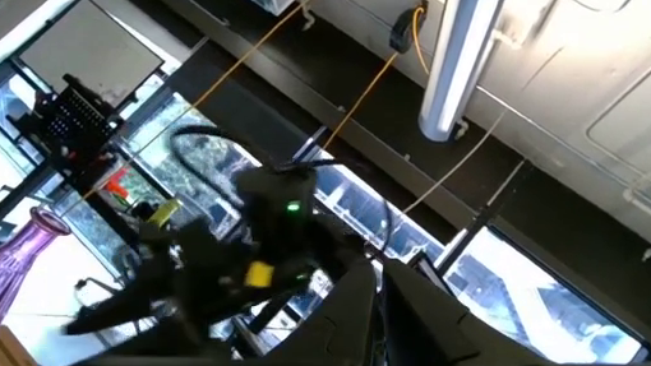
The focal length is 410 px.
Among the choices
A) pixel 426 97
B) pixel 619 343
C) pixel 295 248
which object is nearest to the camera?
pixel 295 248

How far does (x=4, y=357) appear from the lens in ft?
1.389

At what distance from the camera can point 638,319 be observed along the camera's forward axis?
3.175m

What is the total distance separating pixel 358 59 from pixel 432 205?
152.7 centimetres

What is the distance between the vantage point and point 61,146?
2.403 m

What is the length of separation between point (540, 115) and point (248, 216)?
10.523 ft

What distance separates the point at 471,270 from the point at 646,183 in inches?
56.35

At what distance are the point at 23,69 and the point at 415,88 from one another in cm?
355.0

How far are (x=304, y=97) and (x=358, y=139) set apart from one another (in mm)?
639

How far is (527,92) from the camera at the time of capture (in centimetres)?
296.8

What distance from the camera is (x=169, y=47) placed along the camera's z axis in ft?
13.587

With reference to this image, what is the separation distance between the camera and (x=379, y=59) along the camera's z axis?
3.894 meters

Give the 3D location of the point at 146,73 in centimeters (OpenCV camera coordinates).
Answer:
(-160.4, -98.0, 377.8)

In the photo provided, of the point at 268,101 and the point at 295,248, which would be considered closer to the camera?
the point at 295,248

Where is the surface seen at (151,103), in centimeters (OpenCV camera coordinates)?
(-164.5, -74.4, 397.5)

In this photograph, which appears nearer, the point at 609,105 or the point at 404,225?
the point at 609,105

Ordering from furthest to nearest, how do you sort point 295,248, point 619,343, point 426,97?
point 619,343 > point 426,97 > point 295,248

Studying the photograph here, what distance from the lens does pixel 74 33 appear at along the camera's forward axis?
12.805ft

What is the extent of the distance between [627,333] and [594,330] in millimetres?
266

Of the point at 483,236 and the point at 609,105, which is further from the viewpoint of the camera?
the point at 483,236

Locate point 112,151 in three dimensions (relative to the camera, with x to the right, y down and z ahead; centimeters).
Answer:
(-126.8, -18.9, 250.2)

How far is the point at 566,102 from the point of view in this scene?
9.200 ft

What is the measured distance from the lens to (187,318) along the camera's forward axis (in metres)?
0.341
